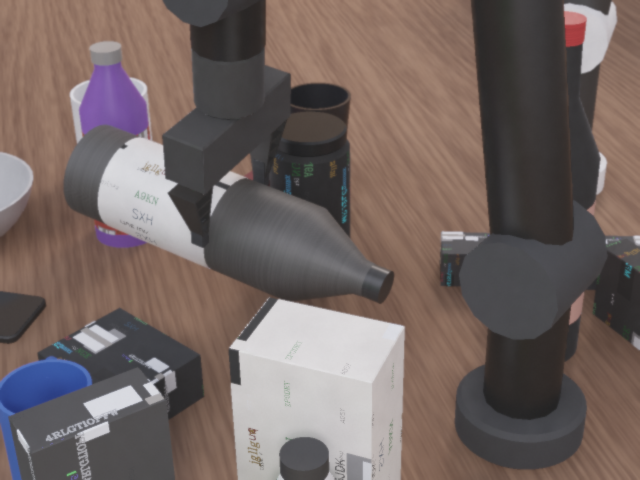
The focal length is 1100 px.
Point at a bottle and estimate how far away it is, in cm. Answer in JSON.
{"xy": [240, 226], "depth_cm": 93.2}
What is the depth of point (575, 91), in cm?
84.5
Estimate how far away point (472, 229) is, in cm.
115.3
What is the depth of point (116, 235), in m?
1.13
